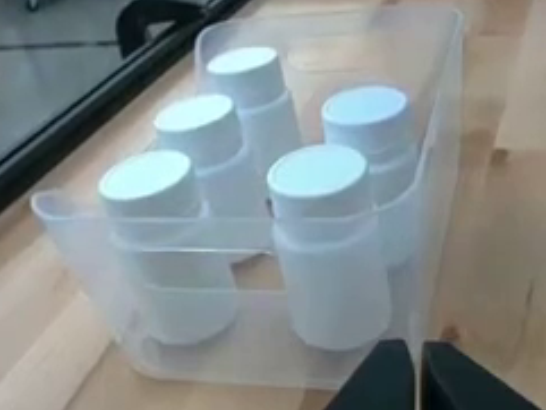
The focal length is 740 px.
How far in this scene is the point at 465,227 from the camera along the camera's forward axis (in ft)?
1.099

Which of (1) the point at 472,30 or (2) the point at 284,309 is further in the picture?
(1) the point at 472,30

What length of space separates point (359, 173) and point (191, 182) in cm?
6.5

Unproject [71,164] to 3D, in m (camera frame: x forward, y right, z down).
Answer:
(0.472, -0.123, -0.025)

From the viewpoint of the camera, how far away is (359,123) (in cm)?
28.0

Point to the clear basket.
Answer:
(297, 347)

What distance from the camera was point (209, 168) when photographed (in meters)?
0.309

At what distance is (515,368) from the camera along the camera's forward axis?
25.5 cm

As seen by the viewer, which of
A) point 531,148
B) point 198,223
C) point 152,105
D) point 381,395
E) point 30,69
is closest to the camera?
point 381,395

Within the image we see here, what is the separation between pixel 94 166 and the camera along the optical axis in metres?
0.464

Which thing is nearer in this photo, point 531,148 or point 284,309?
point 284,309

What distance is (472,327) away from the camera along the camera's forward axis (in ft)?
0.908

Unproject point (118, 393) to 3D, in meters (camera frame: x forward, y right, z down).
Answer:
(0.286, -0.059, 0.073)

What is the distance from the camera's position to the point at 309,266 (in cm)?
24.3

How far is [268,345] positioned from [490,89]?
0.265m

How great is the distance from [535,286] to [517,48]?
26.1 centimetres

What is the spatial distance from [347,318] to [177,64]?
0.384 m

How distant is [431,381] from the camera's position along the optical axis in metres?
0.088
